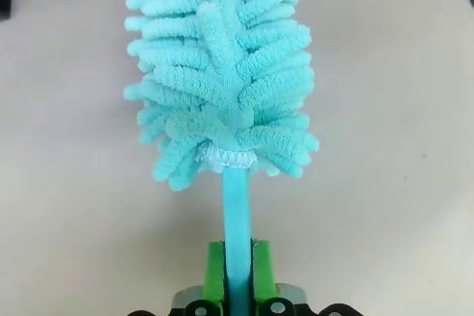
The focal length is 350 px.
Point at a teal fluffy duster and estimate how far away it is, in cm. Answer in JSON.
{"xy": [217, 64], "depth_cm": 11.6}
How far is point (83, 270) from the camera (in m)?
0.217
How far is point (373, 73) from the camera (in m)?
0.233
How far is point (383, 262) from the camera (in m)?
0.254
